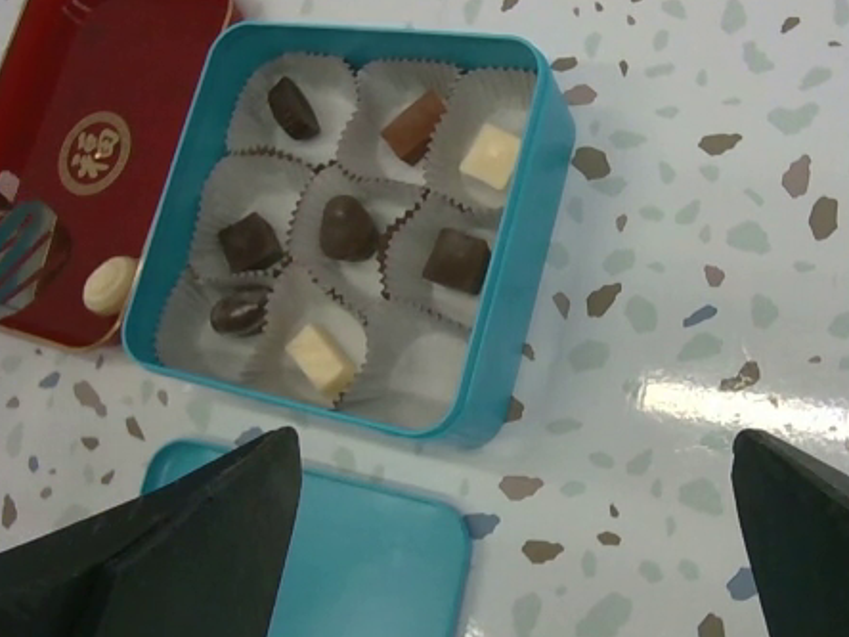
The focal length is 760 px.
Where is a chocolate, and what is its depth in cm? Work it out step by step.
Pixel: (457, 261)
Edge pixels: (449, 288), (467, 235)
Apparent size = √((467 - 449)² + (288 - 235)²) = 56 px
True size ≈ 2.7 cm
Depth = focal length × true size / apparent size = 760 × 2.7 / 56 = 36.6 cm
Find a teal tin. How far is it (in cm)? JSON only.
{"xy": [475, 414], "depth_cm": 32.4}
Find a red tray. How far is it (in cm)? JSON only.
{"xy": [109, 44], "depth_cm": 48.2}
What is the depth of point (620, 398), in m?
0.346
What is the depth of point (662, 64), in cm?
37.2
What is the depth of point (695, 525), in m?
0.327
